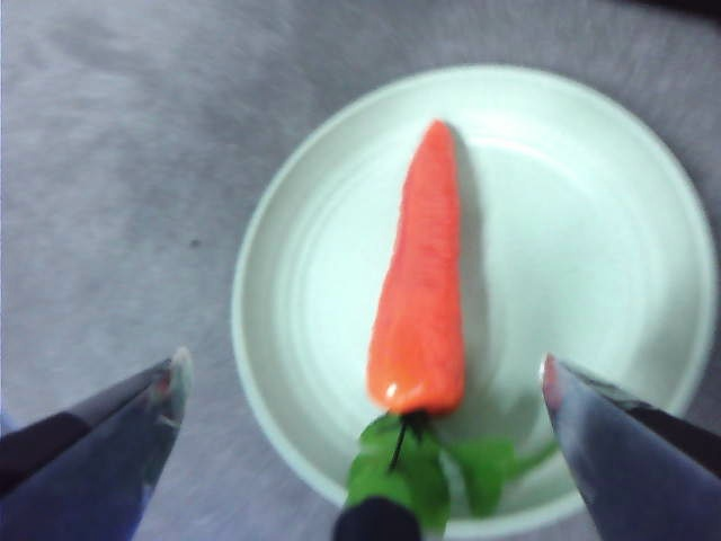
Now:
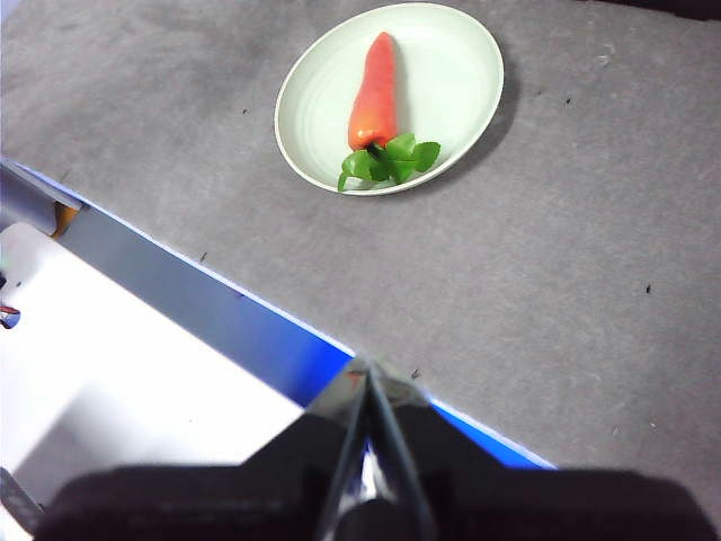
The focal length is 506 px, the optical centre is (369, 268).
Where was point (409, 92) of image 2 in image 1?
[487, 254]
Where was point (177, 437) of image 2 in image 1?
out of view
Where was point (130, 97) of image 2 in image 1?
[30, 189]
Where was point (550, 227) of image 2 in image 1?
out of view
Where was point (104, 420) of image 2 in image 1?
out of view
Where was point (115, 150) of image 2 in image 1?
[6, 287]
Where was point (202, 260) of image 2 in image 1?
out of view
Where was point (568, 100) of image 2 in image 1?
out of view
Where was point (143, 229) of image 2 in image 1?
hidden
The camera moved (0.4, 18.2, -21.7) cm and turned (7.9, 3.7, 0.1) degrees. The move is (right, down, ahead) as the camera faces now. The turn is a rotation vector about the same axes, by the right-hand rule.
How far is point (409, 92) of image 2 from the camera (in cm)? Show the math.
Same point in image 1: (487, 254)
Lens distortion: small
Without the rotation = (487, 254) rotated by (-7.9, -3.7, -0.1) degrees = (454, 324)
Disparity in y = 324 - 92 = 232 px
Pixels from centre = 324 - 268 = 56 px
Depth = (focal length * move down - pixels from centre * move ahead) / disparity = (506 * 18.2 - 56 * (-21.7)) / 232 = (9209.2 - (-1215.2)) / 232 = 10424.4 / 232 = 44.9 cm
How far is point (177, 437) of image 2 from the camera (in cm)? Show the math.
Same point in image 1: out of view, so can't triangulate
Depth by eye ≈ 37.9 cm
